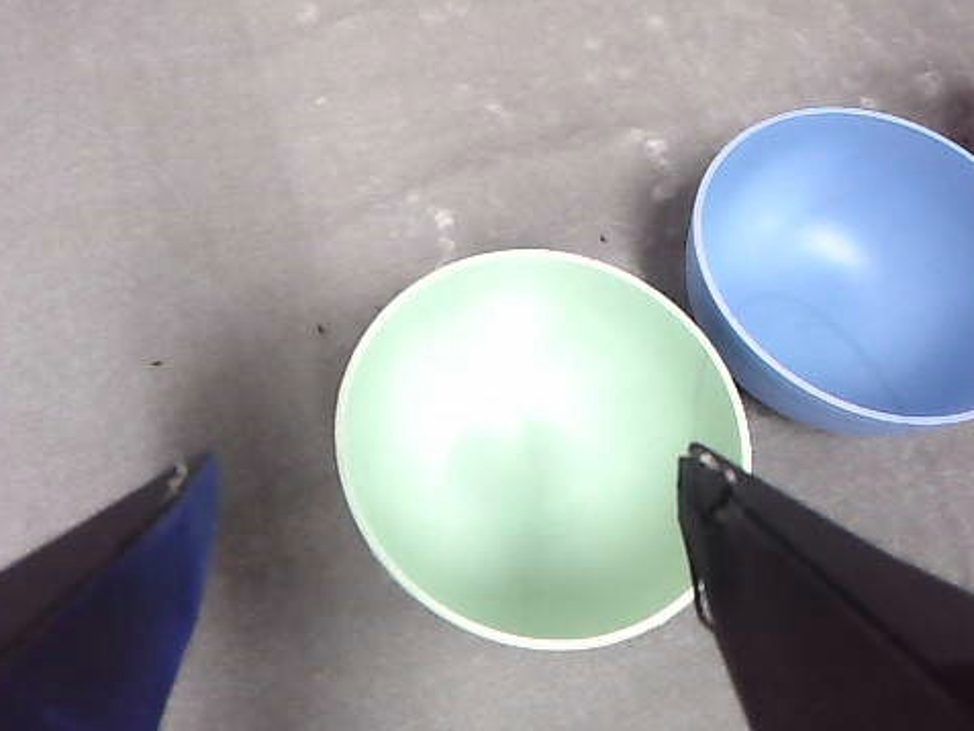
Query: How much approach distance remains between the fingertips and the green bowl near x=527, y=393 in meters? Round it. Leave out the unit.
Result: 0.25
Query: How far would my fingertips travel in a straight line to get to the blue bowl near x=872, y=278 in meters? Round it. Leave out the unit.
Result: 0.36
Query: Left/right offset of the green bowl near x=527, y=393 with respect to the end effector in meters? Round it. Leave out the unit. Positive means right.
Result: 0.03
